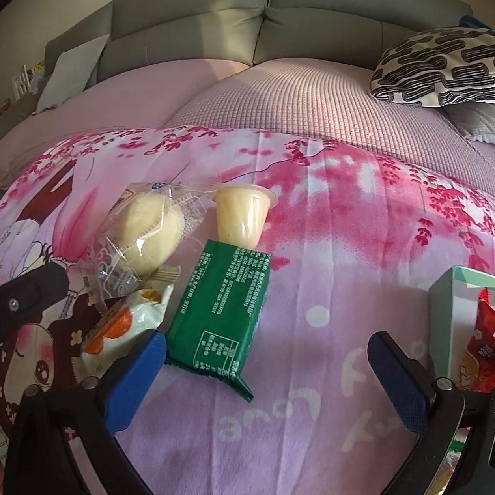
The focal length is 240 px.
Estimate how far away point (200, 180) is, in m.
0.201
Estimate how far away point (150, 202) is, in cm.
12.3
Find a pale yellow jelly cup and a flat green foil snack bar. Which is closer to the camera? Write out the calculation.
Pale yellow jelly cup: pixel (242, 214), depth ≈ 15.0 cm
Flat green foil snack bar: pixel (221, 310), depth ≈ 11.6 cm
Comparison: 11.6 < 15.0
Closer: flat green foil snack bar
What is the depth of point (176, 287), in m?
0.146
